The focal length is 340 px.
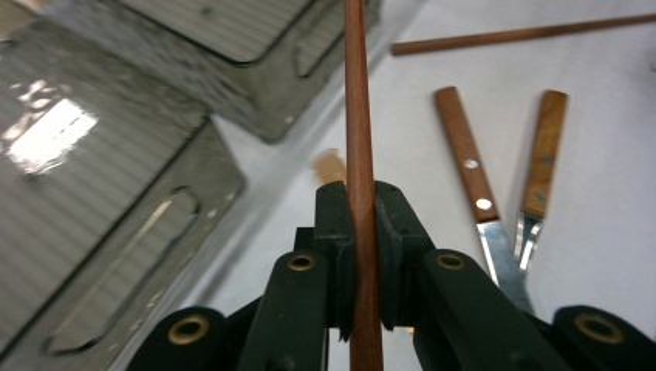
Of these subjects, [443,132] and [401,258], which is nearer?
[401,258]

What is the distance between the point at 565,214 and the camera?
0.669 feet

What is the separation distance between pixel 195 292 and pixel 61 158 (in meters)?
0.140

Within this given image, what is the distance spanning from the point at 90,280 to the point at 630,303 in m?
0.265

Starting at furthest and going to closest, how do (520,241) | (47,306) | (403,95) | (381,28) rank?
1. (381,28)
2. (403,95)
3. (520,241)
4. (47,306)

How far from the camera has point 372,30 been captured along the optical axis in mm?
272

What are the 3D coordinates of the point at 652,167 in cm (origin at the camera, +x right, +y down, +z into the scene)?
(20.8, -1.2, 21.4)

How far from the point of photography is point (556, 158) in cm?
20.7

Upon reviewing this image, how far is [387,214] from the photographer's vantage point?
8.6 cm

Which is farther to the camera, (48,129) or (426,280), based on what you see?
(48,129)

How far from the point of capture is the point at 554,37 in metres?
0.262

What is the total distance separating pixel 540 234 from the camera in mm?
199

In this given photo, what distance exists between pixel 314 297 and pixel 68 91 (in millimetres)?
290

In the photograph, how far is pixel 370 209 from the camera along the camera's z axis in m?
0.095

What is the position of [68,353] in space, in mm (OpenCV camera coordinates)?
(-110, 71, 142)

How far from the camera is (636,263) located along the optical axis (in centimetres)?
19.1

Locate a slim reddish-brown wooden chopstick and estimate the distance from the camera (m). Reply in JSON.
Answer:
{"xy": [356, 116], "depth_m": 0.115}

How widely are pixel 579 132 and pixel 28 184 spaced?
0.373 m
